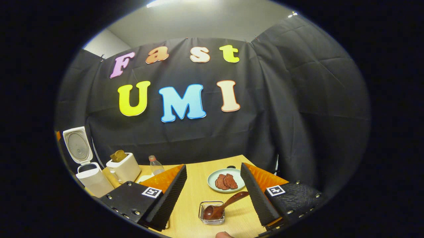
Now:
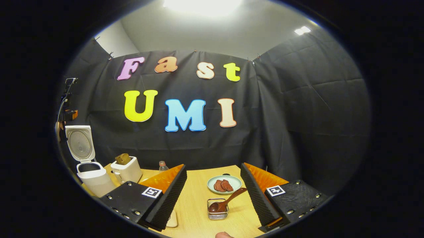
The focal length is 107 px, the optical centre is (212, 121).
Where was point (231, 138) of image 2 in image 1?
[235, 124]
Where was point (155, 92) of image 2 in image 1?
[148, 83]
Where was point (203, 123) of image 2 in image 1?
[203, 109]
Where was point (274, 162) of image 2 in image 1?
[286, 149]
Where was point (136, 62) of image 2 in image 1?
[127, 58]
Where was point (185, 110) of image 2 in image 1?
[181, 97]
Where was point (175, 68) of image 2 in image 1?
[167, 57]
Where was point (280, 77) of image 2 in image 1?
[283, 55]
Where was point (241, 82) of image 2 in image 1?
[241, 63]
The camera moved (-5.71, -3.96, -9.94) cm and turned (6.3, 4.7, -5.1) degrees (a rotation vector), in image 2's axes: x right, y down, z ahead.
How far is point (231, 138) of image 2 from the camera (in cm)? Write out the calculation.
Match in image 1: (235, 124)
Lens distortion: small
Without the rotation = (235, 124) rotated by (-6.3, -4.7, 5.1) degrees = (225, 137)
Parallax in x = 225 - 231 = -6 px, too small to triangulate
Depth ~ 91.0 cm
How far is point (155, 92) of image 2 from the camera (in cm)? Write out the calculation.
Match in image 1: (148, 83)
Lens distortion: too large to triangulate
Depth ~ 78.5 cm
